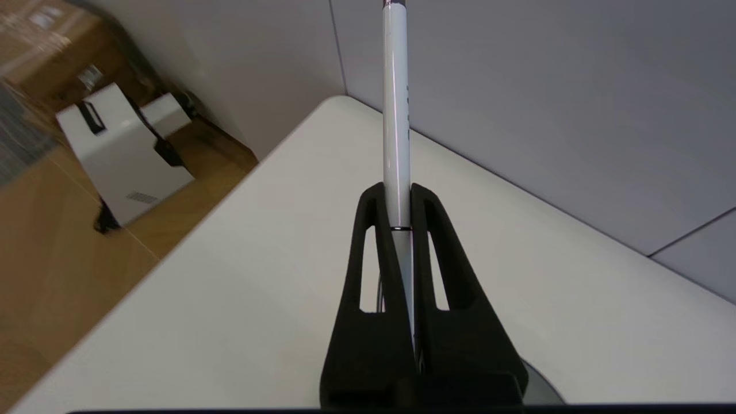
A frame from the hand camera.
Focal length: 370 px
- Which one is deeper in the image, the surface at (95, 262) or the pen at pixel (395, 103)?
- The surface at (95, 262) is the more distant one.
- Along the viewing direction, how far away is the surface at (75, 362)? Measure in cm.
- 37.1 cm from the camera.
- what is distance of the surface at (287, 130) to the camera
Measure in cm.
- Roughly 77.1 cm.
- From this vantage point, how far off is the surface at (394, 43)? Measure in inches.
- The camera is 5.2 in from the surface at (394, 43).
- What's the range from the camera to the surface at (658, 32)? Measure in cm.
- I'd say 22.7 cm.
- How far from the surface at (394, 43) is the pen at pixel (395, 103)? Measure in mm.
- 24 mm or so.
